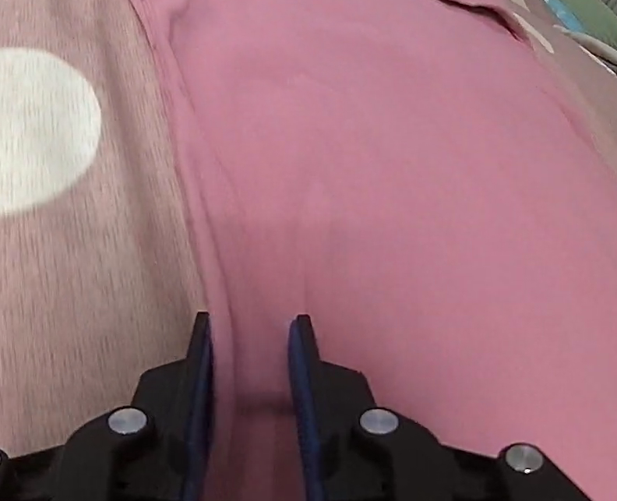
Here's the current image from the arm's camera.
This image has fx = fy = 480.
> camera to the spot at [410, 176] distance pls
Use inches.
about 7.6 in
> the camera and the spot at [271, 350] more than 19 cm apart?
no
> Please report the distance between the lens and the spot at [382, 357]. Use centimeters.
about 13.7 cm
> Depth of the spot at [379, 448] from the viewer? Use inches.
about 3.0 in
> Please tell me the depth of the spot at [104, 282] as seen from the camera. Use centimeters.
about 11.1 cm
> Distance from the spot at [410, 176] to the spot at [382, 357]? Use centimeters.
about 8.4 cm
